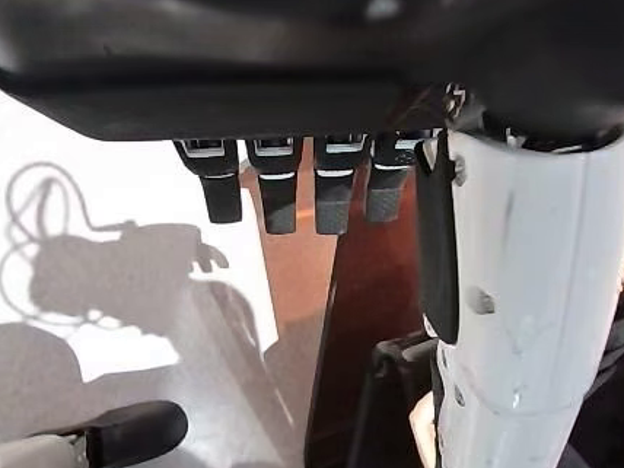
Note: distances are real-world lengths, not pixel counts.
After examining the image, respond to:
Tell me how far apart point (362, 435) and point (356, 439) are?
12 mm

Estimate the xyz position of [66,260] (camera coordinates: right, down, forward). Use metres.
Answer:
(-0.263, 0.028, 0.503)

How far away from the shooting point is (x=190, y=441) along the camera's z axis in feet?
1.71

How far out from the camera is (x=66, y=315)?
493 millimetres

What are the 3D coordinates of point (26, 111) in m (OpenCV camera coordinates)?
(-0.307, -0.132, 0.515)

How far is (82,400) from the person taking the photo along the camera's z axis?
485mm

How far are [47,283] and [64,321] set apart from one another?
44 mm

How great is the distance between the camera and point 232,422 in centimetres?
54.4

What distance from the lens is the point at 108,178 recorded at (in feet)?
1.76

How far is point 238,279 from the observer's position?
1.901ft

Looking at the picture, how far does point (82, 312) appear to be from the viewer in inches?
19.69

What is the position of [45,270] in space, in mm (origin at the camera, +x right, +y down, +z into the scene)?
(-280, 39, 493)

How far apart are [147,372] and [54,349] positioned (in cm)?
9.8

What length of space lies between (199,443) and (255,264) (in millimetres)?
220

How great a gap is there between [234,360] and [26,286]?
0.776ft

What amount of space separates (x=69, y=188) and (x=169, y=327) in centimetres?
18.8

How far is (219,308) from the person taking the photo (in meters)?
0.56

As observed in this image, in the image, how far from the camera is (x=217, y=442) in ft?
1.75
